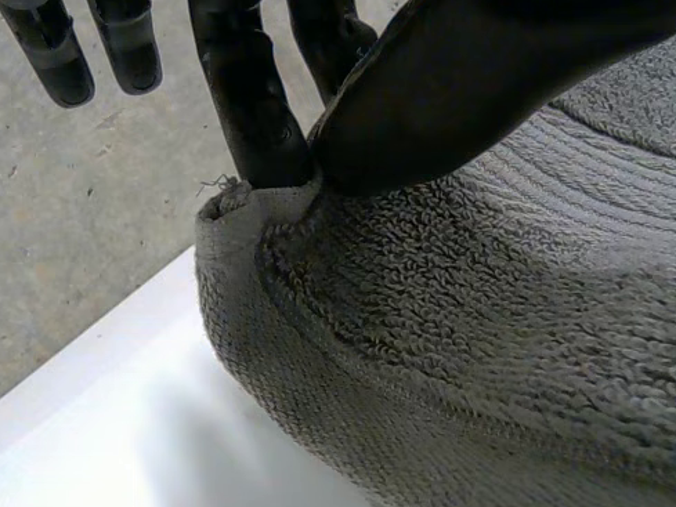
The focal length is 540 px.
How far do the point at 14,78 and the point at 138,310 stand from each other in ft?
0.755

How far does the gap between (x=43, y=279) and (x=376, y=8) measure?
1.556ft

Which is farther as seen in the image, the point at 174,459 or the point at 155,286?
the point at 155,286

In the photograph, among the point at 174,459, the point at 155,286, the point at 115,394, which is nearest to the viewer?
the point at 174,459

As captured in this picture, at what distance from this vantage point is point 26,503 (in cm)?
25.2

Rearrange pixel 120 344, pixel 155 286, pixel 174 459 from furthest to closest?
pixel 155 286, pixel 120 344, pixel 174 459

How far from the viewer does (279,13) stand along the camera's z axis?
577mm

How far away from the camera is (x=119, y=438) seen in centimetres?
25.9

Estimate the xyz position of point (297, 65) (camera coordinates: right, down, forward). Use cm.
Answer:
(-4.5, -20.8, 59.3)

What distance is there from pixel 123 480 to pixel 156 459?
0.017 m

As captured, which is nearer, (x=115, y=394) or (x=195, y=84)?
(x=115, y=394)

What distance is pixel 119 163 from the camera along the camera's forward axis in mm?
500

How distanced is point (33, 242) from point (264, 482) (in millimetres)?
385

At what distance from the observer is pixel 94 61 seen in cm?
47.9

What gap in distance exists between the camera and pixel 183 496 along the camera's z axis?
0.197m

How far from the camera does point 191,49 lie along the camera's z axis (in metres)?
0.527

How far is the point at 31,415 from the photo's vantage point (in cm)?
36.4

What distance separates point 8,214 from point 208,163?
19.0 centimetres

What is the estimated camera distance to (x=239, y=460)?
200mm

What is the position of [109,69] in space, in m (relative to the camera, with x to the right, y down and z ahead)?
(-0.212, -0.171, 0.486)

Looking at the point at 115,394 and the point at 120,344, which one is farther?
the point at 120,344

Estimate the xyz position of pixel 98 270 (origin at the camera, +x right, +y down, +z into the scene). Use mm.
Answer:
(-226, 16, 498)
